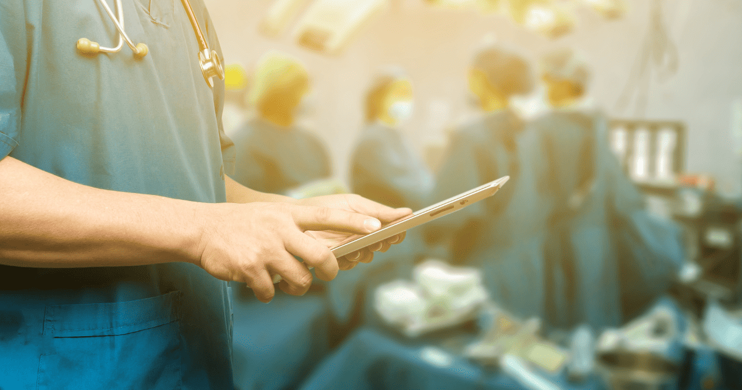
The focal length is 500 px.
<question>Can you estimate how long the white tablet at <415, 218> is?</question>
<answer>263 millimetres or so.</answer>
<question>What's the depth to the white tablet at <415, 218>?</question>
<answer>I'd say 518 millimetres.</answer>
